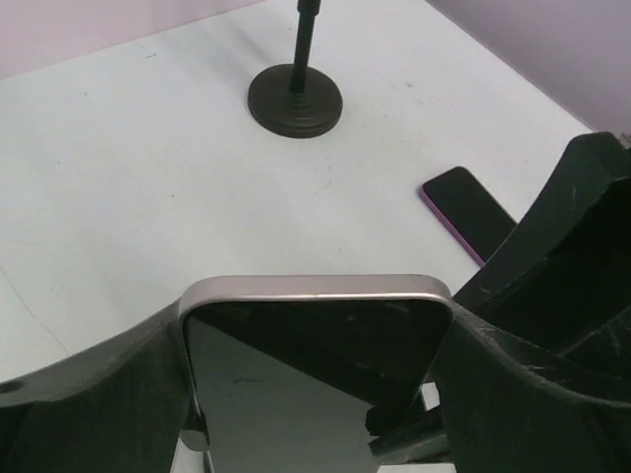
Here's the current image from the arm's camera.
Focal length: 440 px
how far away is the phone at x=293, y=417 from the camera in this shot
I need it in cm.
The depth is 14.4 cm.
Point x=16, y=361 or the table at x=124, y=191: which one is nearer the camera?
Going with point x=16, y=361.
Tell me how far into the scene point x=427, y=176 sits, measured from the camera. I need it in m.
The camera is 0.501 m from point x=427, y=176.
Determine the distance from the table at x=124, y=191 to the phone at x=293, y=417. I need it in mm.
roughly 354 mm
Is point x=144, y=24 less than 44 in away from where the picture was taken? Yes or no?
Yes.
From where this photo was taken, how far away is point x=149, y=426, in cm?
The camera is 10.1 cm from point x=149, y=426.
